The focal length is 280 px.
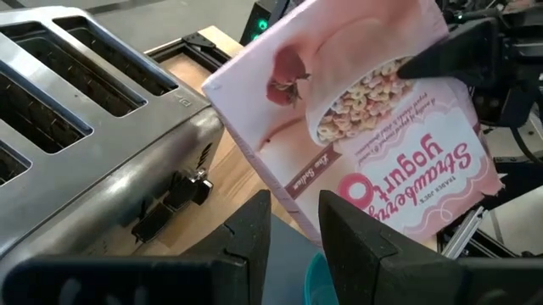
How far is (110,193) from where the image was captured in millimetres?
204

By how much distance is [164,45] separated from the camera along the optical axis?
24.97 inches

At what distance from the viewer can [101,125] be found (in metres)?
0.23

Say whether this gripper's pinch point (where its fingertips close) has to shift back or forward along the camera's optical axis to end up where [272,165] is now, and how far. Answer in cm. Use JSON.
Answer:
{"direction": "forward", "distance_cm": 15.1}

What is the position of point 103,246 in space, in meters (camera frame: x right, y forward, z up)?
(-0.136, 0.217, -0.073)

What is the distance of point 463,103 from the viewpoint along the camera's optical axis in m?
0.27

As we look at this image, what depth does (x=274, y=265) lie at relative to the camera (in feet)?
1.36

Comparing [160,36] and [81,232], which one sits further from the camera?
[160,36]

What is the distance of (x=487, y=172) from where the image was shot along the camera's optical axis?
29.1cm

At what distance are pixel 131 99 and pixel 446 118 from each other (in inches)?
12.39

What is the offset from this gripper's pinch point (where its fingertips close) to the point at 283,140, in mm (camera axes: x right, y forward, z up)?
(0, 148, 33)

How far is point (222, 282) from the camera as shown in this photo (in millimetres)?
39

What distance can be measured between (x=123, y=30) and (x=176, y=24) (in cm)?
47.9

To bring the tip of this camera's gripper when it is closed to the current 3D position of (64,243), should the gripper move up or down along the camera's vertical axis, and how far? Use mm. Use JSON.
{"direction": "down", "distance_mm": 39}

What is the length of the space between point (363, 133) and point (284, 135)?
0.08 m

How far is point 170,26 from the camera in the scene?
2.25 metres

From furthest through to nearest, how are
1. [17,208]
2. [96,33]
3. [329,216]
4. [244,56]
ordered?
[96,33]
[244,56]
[17,208]
[329,216]

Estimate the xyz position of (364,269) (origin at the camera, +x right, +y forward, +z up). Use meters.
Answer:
(0.022, 0.066, -0.028)

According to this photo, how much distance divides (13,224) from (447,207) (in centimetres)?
37.2

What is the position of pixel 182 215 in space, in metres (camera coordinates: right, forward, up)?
(-0.135, 0.407, -0.091)

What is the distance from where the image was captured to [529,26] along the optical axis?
22.3 cm

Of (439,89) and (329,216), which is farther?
(439,89)

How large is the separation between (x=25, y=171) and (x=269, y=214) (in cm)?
19.2

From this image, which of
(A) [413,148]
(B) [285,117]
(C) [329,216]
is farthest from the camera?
(A) [413,148]

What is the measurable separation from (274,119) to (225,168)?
10.58 inches

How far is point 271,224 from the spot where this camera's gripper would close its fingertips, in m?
0.36

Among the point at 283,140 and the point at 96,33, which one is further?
the point at 96,33
